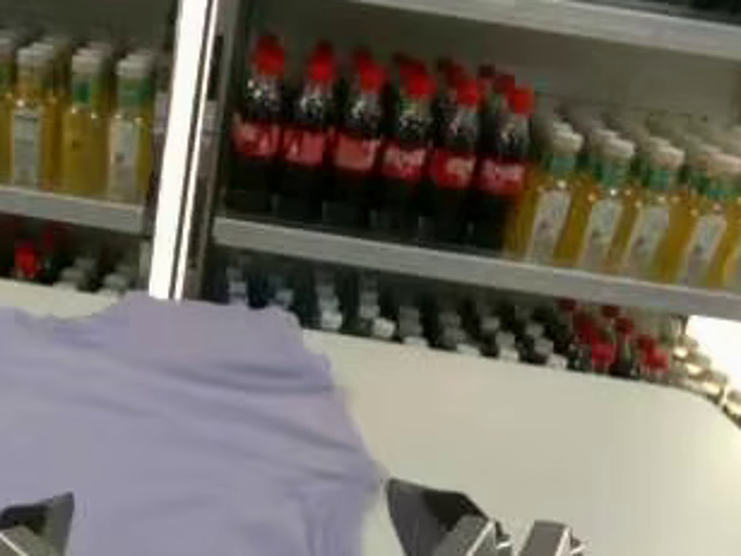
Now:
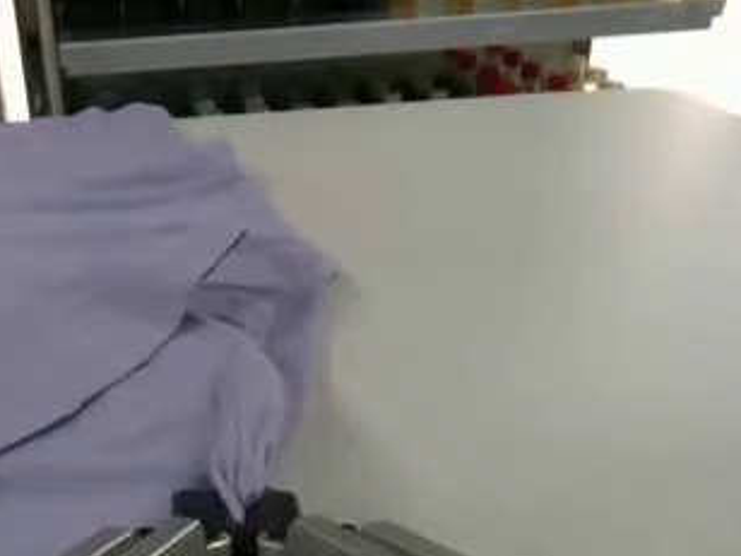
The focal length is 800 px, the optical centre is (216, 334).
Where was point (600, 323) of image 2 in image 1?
out of view
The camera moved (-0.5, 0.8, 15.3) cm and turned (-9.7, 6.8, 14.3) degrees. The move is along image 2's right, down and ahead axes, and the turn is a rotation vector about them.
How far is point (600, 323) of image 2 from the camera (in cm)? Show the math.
Match in image 1: out of view, so can't triangulate
Estimated depth ≈ 28.5 cm
